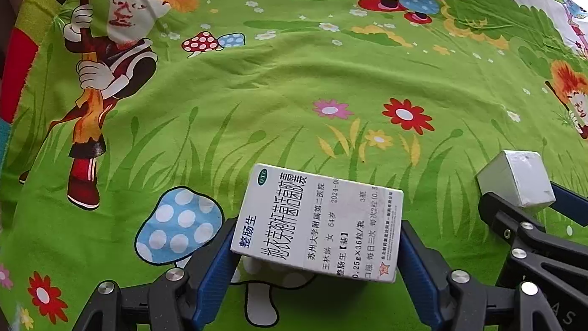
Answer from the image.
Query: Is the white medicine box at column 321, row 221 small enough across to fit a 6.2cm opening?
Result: yep
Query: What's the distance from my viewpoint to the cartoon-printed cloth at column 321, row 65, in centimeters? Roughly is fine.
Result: 21cm.
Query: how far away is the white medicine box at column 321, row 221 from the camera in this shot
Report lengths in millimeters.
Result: The camera is 100mm from the white medicine box at column 321, row 221.
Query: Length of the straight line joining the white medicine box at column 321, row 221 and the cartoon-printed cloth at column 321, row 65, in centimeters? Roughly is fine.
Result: Just about 15cm.
